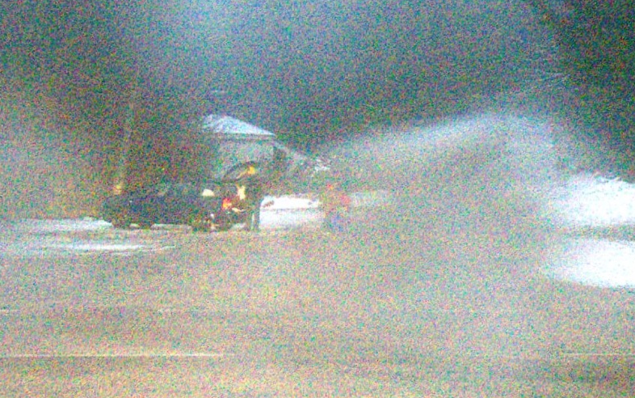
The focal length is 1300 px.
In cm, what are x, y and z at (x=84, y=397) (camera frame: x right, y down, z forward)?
(-162, 131, 907)

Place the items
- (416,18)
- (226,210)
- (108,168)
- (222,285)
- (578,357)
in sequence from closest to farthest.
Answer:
1. (578,357)
2. (222,285)
3. (226,210)
4. (108,168)
5. (416,18)

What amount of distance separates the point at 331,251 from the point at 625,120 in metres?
11.4

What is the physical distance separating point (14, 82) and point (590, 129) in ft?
55.3

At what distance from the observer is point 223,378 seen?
9.78 m

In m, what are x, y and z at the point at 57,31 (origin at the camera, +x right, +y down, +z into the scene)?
(-7.43, -4.57, 37.20)

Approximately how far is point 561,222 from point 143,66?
15.1 meters

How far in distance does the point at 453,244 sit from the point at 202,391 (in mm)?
23214

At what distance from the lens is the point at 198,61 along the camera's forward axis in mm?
45795

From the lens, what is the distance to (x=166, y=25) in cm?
4081

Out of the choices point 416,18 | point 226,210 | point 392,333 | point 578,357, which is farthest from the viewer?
point 416,18

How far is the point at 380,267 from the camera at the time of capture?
74.7ft

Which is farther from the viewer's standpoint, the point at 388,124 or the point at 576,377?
the point at 388,124

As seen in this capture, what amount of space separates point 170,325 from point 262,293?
4.22m

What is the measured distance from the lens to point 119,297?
16.2 meters

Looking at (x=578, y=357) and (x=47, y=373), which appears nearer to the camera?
(x=47, y=373)

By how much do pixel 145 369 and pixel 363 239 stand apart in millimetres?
23255

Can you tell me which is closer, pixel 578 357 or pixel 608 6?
pixel 578 357

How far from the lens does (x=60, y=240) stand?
31.6m

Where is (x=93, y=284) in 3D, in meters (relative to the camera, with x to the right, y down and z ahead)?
(-3.09, 1.12, 18.01)

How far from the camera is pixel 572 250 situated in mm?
30600

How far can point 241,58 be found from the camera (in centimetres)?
4145

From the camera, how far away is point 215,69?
42.3 m
